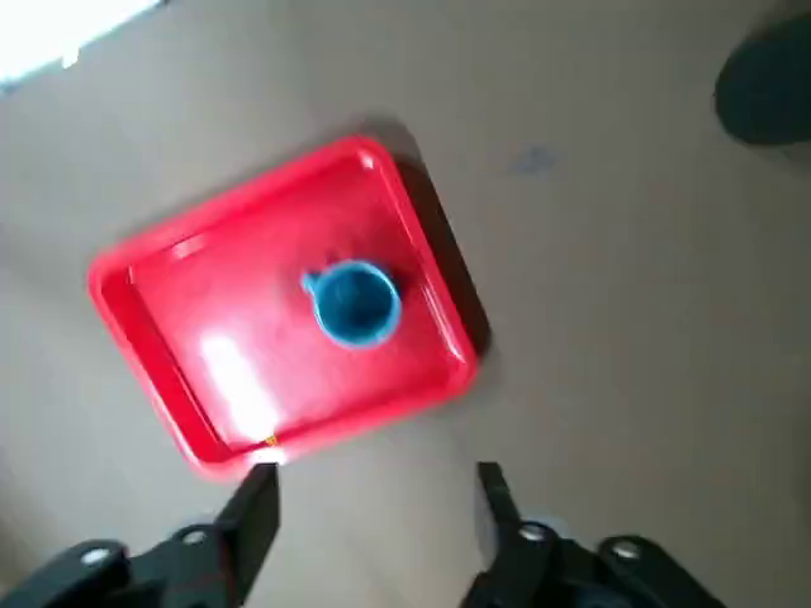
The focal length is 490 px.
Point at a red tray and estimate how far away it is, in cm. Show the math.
Pixel: (204, 304)
Edge pixels: (227, 192), (333, 441)
Size in the image = sqrt((333 - 227)^2 + (441 - 192)^2) = 271 px
Physical size: about 26.6 cm
Depth = focal length * physical size / size in the image = 490 * 26.6 / 271 = 48.1 cm
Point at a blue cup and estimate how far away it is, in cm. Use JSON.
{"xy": [356, 298], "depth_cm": 48.9}
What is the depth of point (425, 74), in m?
0.440
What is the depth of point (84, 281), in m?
0.516
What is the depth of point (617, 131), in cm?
44.0
